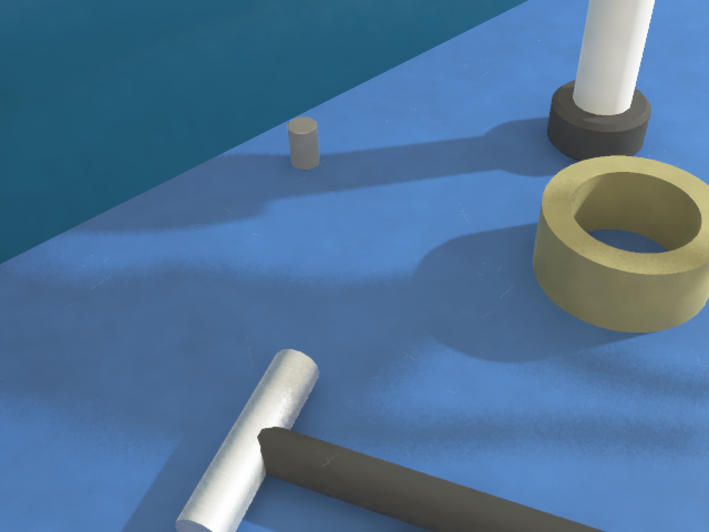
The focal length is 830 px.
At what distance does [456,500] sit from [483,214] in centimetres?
24.0

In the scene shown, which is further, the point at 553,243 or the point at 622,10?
the point at 622,10

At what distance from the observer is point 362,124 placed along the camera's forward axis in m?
0.658

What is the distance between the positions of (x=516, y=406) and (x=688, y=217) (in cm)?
16.8

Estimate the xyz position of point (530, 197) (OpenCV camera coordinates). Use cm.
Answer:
(12.3, -4.8, 58.6)

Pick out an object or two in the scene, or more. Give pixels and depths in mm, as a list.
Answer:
- cylinder (304, 143): 600 mm

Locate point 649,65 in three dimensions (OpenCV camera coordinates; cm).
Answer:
(25.1, -17.0, 70.9)

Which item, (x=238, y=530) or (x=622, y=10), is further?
(x=622, y=10)

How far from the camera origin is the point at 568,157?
61.8 cm

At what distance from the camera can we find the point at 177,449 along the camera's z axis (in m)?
0.443

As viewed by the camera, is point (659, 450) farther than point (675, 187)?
No

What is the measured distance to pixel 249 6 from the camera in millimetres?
825

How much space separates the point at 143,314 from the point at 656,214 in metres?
0.332

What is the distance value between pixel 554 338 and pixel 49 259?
13.00 inches

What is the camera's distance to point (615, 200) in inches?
21.34

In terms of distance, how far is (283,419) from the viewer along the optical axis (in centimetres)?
43.0

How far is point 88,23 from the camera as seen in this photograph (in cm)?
71.9

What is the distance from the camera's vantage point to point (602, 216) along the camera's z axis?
1.809 feet
